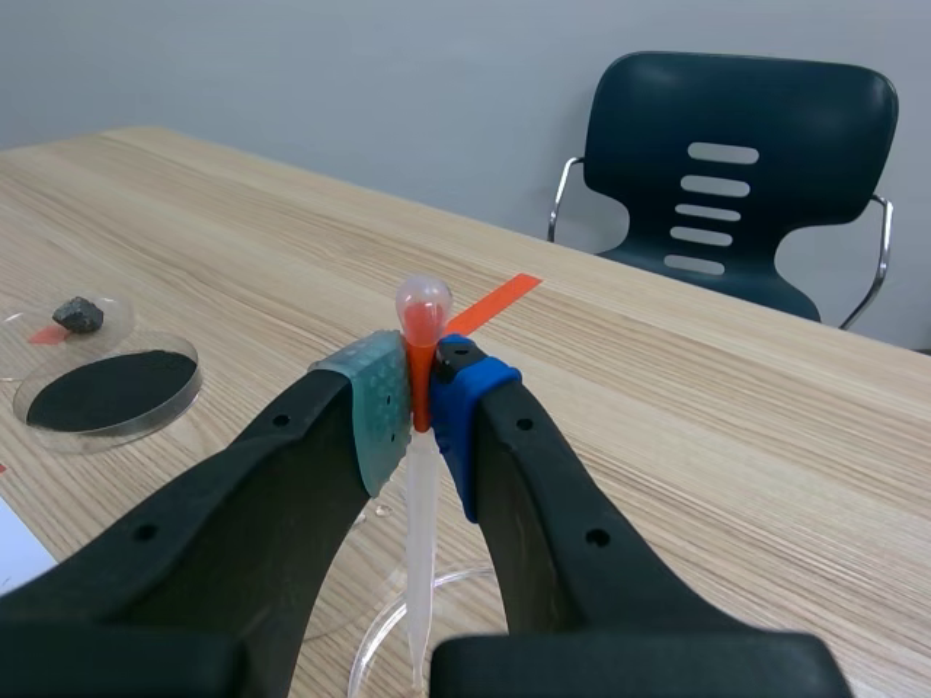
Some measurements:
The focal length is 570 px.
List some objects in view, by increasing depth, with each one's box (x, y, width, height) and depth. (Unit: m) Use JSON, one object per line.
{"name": "clear petri dish", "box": [346, 566, 160, 132], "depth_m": 0.219}
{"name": "clear petri dish", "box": [305, 468, 101, 173], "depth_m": 0.229}
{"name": "clear petri dish", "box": [13, 333, 189, 121], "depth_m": 0.303}
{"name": "clear petri dish", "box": [0, 294, 135, 87], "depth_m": 0.345}
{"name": "black rock", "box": [52, 297, 51, 36], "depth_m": 0.351}
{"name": "dark green chair", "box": [548, 52, 350, 277], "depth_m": 0.946}

